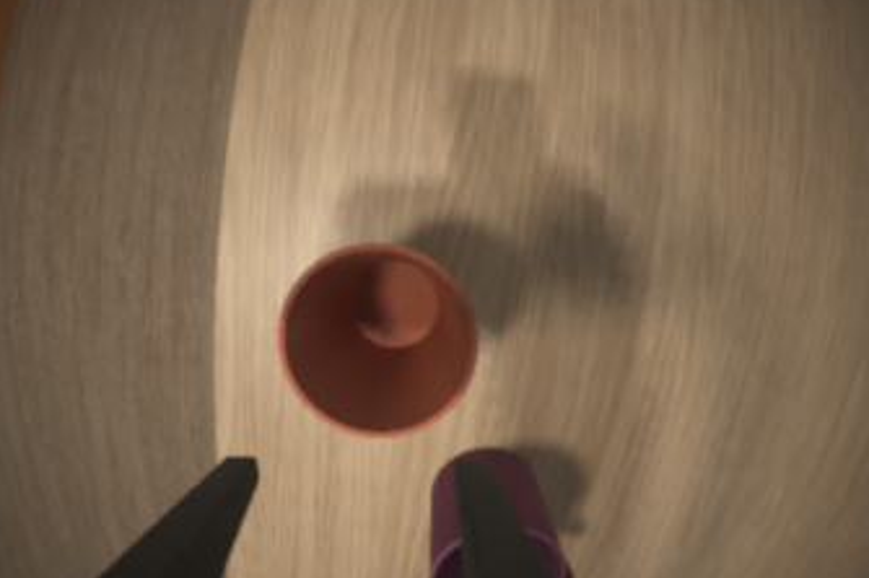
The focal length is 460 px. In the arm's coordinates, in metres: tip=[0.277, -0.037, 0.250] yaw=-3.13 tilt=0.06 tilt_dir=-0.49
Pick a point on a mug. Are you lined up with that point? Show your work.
Mug: pixel (525, 506)
Going straight down, the gripper lands at: (407, 300)
Offset right in the image ≈ 0.073 m
Offset up in the image ≈ -0.110 m
Image right, in the arm's axes = (cos(yaw), sin(yaw)) = (cos(-3.13), sin(-3.13)) = (-1.000, -0.012)
Image up, in the arm's axes = (-sin(yaw), cos(yaw)) = (0.012, -1.000)
Move = offset right · image right + offset up · image up = 0.073 · (-1.000, -0.012) + (-0.110) · (0.012, -1.000) = (-0.074, 0.109) m
Goal = tip + move = (0.277, -0.037) + (-0.074, 0.109) = (0.203, 0.072) m
Distance to move = √((-0.074)² + 0.109²) = 0.132 m
Lined up (within 0.02 m)? 0.132 ≥ 0.02, so no
